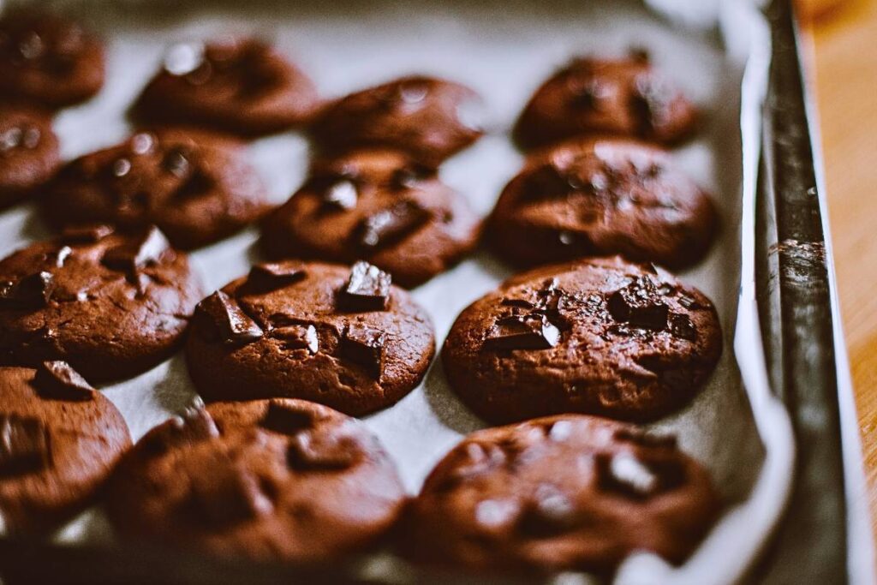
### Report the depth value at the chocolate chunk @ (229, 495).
30.3cm

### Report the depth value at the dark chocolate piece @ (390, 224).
40.0cm

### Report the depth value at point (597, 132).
44.5cm

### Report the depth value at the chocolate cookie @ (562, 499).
29.6cm

